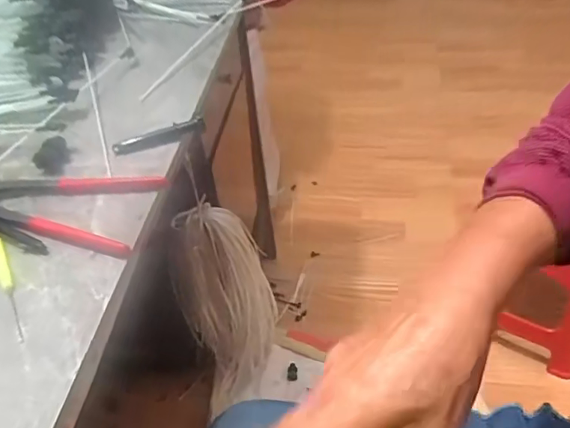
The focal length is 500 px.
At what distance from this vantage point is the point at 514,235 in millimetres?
265

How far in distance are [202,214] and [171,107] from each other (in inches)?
11.22

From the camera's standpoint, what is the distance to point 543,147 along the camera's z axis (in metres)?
0.296

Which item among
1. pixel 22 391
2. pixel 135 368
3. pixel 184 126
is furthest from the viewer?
pixel 135 368

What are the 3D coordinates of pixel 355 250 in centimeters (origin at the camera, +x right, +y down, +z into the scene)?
(20.8, 11.0, 147.1)

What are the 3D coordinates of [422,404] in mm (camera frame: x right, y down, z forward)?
(66, 91, 232)

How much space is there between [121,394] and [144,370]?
0.260 feet

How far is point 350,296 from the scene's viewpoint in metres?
1.347

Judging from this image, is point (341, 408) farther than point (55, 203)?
No

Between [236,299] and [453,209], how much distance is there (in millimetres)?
830

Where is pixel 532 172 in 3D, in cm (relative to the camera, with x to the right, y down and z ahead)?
(14.5, -2.4, 29.2)

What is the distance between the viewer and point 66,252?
1.420 feet

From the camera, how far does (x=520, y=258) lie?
0.855 feet

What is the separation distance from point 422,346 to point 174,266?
729 mm

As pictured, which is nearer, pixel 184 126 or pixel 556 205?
pixel 556 205

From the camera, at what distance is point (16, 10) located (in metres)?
0.632

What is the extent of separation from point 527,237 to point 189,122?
37.5 centimetres

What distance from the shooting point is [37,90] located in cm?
58.9

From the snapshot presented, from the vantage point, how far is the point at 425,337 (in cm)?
24.5

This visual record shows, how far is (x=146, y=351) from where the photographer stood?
4.134 feet

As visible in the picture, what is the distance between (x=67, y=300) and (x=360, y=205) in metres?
1.302

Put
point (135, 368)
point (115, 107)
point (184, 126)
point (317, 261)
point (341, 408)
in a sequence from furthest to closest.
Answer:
point (317, 261) → point (135, 368) → point (115, 107) → point (184, 126) → point (341, 408)

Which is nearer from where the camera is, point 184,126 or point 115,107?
point 184,126
